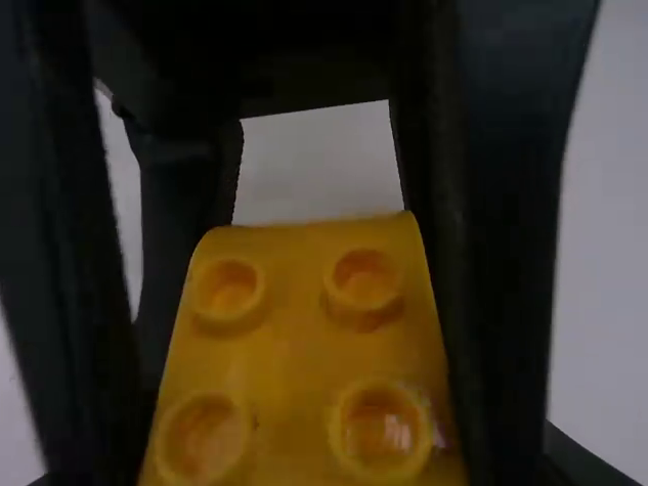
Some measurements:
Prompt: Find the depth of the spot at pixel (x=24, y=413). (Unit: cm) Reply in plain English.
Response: Looking through the camera, the spot at pixel (x=24, y=413) is about 10.4 centimetres away.

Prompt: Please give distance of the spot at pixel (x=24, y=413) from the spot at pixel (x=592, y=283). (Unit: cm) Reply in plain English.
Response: The distance from the spot at pixel (x=24, y=413) to the spot at pixel (x=592, y=283) is 16.7 centimetres.

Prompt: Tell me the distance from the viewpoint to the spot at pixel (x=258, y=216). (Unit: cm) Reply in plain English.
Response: Seen from the camera, the spot at pixel (x=258, y=216) lies at a depth of 14.7 centimetres.

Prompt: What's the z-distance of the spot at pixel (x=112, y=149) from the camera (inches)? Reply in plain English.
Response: The estimated depth of the spot at pixel (x=112, y=149) from the camera is 6.9 inches.

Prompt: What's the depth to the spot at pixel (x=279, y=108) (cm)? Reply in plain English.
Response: The depth of the spot at pixel (x=279, y=108) is 9.4 centimetres.

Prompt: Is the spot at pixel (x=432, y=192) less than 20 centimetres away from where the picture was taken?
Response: Yes

